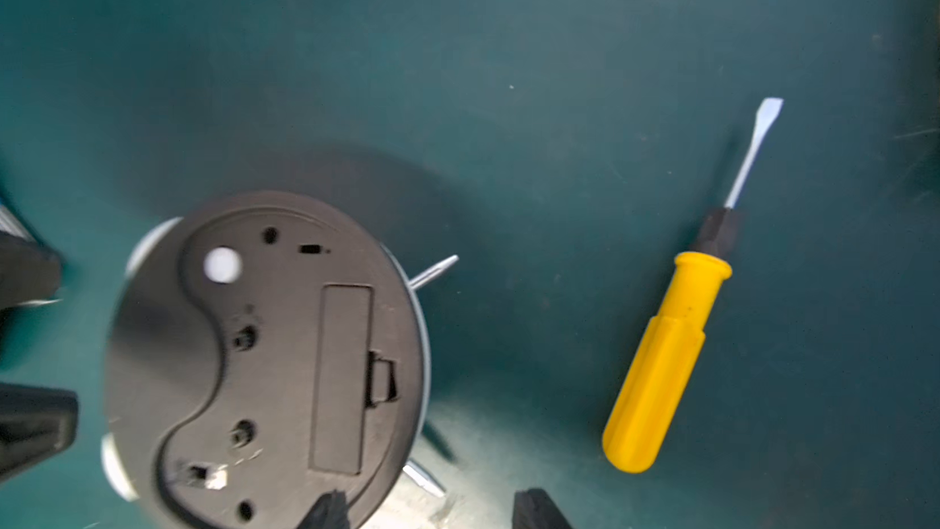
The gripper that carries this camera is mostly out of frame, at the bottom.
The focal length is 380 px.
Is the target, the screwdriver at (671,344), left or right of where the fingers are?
right
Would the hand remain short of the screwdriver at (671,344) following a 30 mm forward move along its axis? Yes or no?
yes
